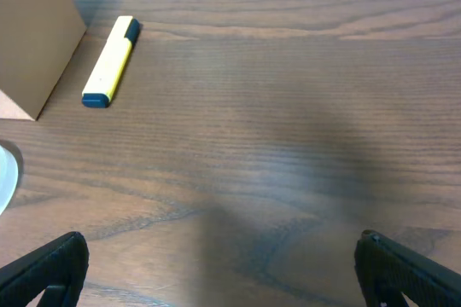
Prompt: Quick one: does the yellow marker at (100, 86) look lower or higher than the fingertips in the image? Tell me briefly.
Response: In the image, the yellow marker at (100, 86) appears higher than the fingertips.

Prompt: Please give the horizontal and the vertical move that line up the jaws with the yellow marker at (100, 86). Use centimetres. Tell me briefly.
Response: Just 10.8 centimetres to the left and 2.2 centimetres up.

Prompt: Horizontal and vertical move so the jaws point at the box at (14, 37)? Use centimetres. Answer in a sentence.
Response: You'd go 15.8 centimetres to the left and 6.4 centimetres up.

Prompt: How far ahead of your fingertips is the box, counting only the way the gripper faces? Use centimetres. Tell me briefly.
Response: Around 15.6 centimetres forward.

